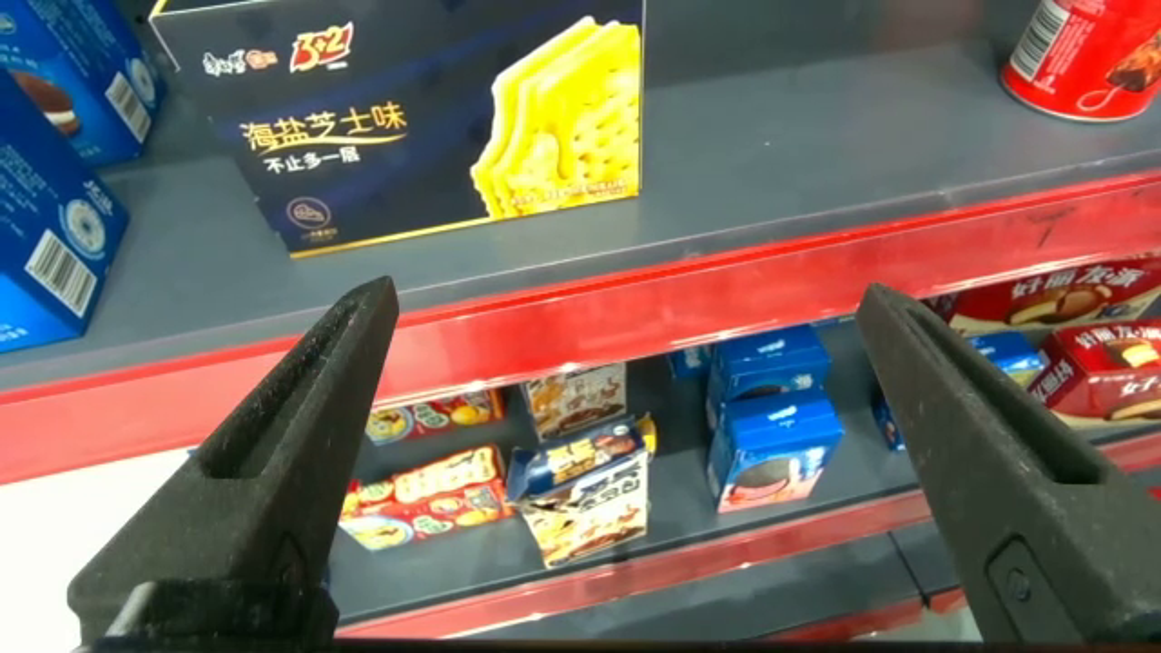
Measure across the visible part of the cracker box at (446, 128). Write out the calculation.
True size: about 15.7 cm
Endpoints: (214, 128), (641, 128)
Size in the image = 641 - 214 = 427 px
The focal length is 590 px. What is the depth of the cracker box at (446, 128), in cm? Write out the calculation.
Distance from the camera = focal length * true size / size in the image = 590 * 15.7 / 427 = 21.7 cm
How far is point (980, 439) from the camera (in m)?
0.087
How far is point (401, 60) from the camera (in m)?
0.202
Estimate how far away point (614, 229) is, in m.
0.257
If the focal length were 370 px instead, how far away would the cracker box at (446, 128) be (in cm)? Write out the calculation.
Distance from the camera = focal length * true size / size in the image = 370 * 15.7 / 427 = 13.6 cm
